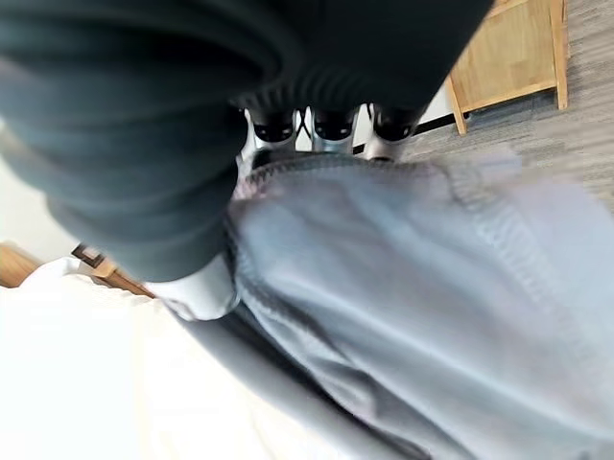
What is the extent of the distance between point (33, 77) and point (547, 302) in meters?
0.149

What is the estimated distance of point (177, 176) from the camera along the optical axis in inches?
2.45

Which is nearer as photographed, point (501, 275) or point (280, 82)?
point (280, 82)

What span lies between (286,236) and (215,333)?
0.133 feet

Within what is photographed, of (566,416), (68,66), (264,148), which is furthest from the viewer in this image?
(264,148)

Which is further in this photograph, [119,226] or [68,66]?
[119,226]

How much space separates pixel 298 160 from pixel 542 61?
121.5 centimetres

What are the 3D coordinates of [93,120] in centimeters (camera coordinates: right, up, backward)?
(-3.4, 2.1, -5.2)

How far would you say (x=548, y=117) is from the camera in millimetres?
921

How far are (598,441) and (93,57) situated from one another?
156mm

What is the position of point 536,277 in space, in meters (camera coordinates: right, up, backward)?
(0.089, -0.012, -0.111)

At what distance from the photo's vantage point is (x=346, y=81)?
7.9cm

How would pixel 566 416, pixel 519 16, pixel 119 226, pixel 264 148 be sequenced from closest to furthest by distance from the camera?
pixel 119 226 < pixel 566 416 < pixel 264 148 < pixel 519 16

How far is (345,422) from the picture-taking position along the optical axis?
10.0cm

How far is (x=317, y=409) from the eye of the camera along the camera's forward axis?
101 mm

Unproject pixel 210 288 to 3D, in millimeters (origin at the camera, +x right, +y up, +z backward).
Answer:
(-25, -13, -92)

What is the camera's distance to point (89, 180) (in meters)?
0.058

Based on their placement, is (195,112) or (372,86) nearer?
(195,112)

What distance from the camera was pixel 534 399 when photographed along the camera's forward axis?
94mm

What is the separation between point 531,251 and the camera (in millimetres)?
112

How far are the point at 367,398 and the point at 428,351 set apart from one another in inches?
0.97

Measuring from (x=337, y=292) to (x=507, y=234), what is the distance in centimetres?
6.8

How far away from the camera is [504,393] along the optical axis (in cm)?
9.7
